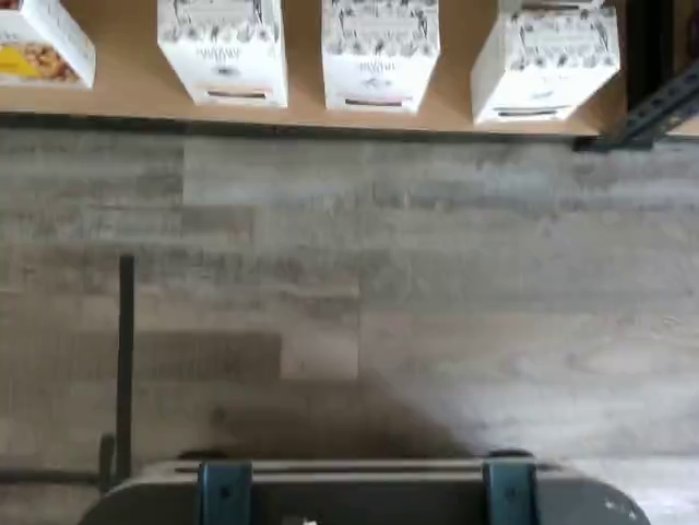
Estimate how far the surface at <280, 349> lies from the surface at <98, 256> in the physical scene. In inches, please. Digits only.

10.9

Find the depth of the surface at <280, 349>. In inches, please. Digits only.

35.3

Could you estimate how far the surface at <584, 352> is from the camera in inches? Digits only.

35.9

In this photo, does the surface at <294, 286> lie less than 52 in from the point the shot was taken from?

Yes

